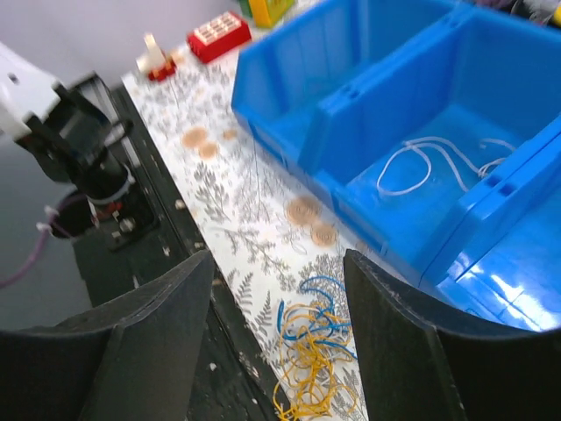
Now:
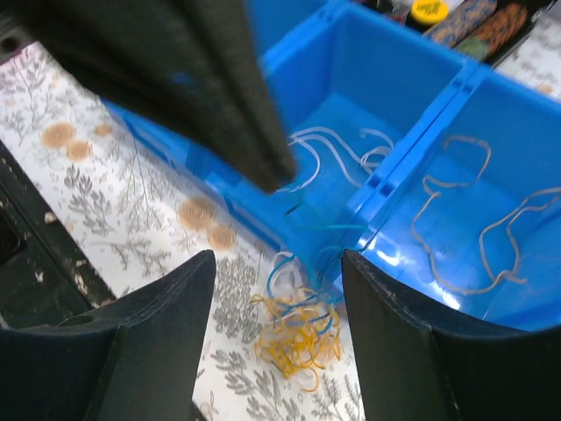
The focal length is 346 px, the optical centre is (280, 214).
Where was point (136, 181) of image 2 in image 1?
[252, 178]
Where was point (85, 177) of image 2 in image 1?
[210, 172]
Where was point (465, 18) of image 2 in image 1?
out of view
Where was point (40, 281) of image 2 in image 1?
[167, 255]
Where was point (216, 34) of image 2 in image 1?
moved
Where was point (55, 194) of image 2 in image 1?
[186, 185]
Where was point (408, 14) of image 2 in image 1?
[550, 19]
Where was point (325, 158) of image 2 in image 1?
[438, 166]
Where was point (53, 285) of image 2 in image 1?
[177, 260]
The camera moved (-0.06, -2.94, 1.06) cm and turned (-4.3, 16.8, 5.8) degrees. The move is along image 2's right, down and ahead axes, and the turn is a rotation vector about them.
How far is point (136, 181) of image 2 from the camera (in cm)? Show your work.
Same point in image 1: (252, 178)
Lens distortion: small
Corrected for the turn = (252, 178) rotated by (4.3, -16.8, -5.8) degrees = (138, 156)
Shift in y = 156 − 181 = -25 px
Pixels from centre = 156 − 214 = -58 px
Depth = (focal length × move down − pixels from centre × move ahead) / shift = (346 × (-2.94) − (-58) × 1.06) / (-25) = (-1017.24 − (-61.48)) / (-25) = -955.76 / (-25) = 38.2 cm
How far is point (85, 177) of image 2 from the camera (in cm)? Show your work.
Same point in image 1: (210, 172)
Lens distortion: small
Corrected for the turn = (210, 172) rotated by (4.3, -16.8, -5.8) degrees = (87, 153)
Shift in y = 153 − 177 = -24 px
Pixels from centre = 153 − 214 = -61 px
Depth = (focal length × move down − pixels from centre × move ahead) / shift = (346 × (-2.94) − (-61) × 1.06) / (-24) = (-1017.24 − (-64.66)) / (-24) = -952.58 / (-24) = 39.7 cm
